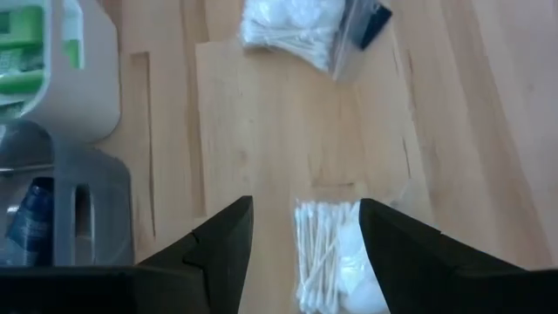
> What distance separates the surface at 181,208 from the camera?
23.1 cm
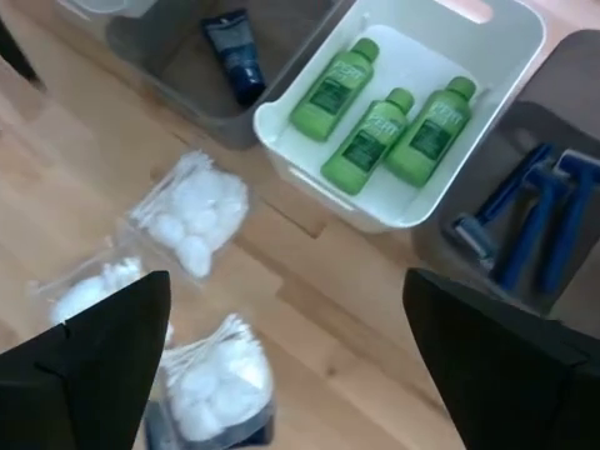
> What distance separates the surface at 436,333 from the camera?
10.2 cm
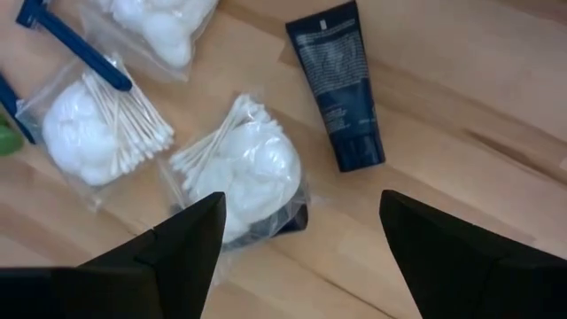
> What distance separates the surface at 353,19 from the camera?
17.8 cm
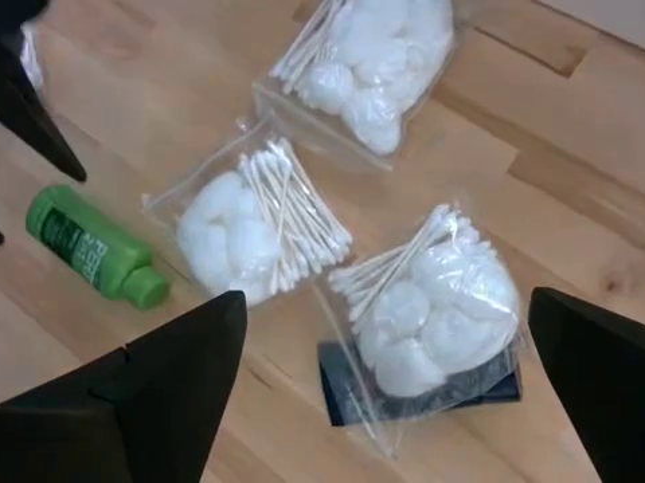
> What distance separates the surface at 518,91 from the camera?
22.2 cm
